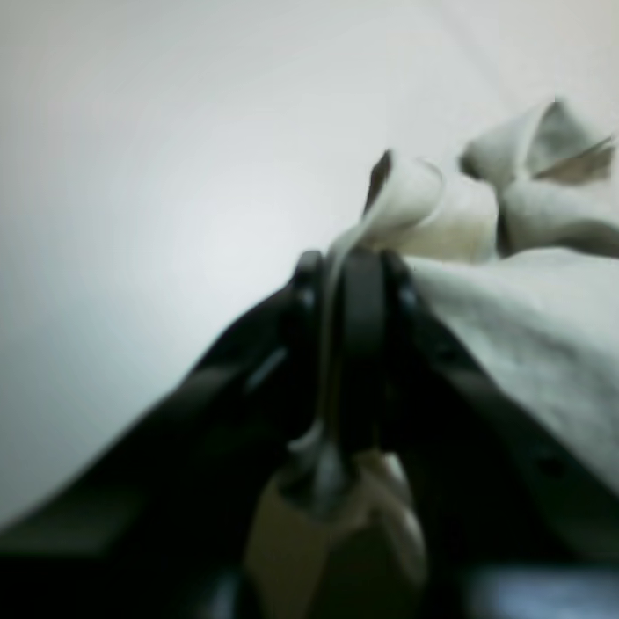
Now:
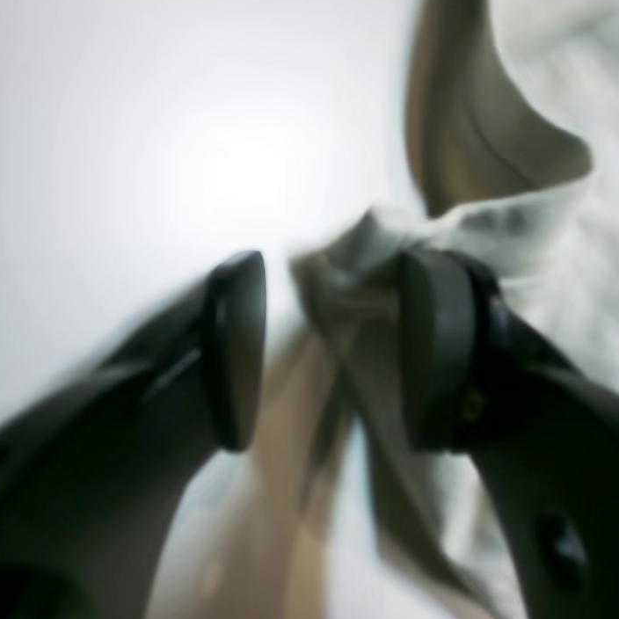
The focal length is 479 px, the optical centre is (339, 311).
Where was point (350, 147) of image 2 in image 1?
[284, 142]
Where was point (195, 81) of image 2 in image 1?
[195, 134]
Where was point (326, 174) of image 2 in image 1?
[276, 157]
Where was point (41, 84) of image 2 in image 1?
[129, 155]
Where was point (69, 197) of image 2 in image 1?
[156, 197]
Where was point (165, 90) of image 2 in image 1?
[183, 142]
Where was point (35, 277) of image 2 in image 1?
[152, 233]
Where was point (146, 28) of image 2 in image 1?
[165, 119]
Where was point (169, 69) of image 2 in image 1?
[181, 133]
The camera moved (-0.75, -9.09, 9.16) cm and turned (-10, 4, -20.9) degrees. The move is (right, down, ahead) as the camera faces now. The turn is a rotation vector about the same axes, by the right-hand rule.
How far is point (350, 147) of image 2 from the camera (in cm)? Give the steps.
Same point in image 1: (284, 142)
Lens distortion: small
Corrected for the turn = (284, 142) rotated by (10, -4, 20.9) degrees = (330, 25)
Shift in y = 25 − 147 = -122 px
Pixels from centre = 25 − 311 = -286 px
Depth = (focal length × move down − pixels from centre × move ahead) ÷ shift = (479 × (-9.09) − (-286) × 9.16) ÷ (-122) = (-4354.11 − (-2619.76)) ÷ (-122) = -1734.35 ÷ (-122) = 14.2 cm
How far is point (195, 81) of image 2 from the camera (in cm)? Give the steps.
Same point in image 1: (195, 134)
Lens distortion: small
Corrected for the turn = (195, 134) rotated by (10, -4, 20.9) degrees = (241, -25)
Shift in y = -25 − 81 = -106 px
Pixels from centre = -25 − 311 = -336 px
Depth = (focal length × move down − pixels from centre × move ahead) ÷ shift = (479 × (-9.09) − (-336) × 9.16) ÷ (-106) = (-4354.11 − (-3077.76)) ÷ (-106) = -1276.35 ÷ (-106) = 12.0 cm
